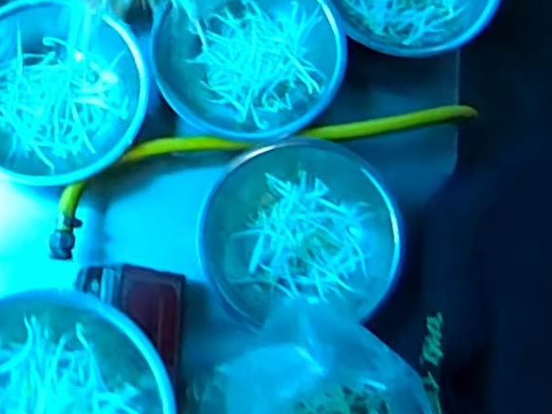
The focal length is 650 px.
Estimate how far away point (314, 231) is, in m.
0.612
